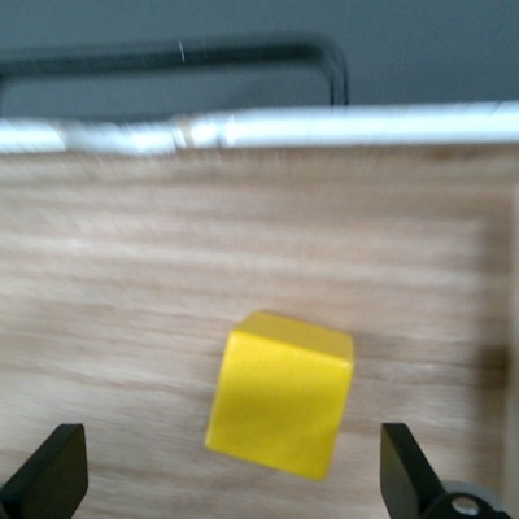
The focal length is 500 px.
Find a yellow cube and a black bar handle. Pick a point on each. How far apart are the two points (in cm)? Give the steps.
Yellow cube: at (286, 369), depth ≈ 19.0 cm
Black bar handle: at (314, 51), depth ≈ 20.4 cm
Offset in the image plane ≈ 12.7 cm
Depth offset = 20.4 - 19.0 = 1.4 cm
Total distance = sqrt(offset in the image plane^2 + depth offset^2) = sqrt(12.7^2 + 1.4^2) = 12.8 cm
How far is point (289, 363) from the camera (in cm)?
19.0
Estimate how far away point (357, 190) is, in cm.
23.2
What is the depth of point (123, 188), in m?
0.25
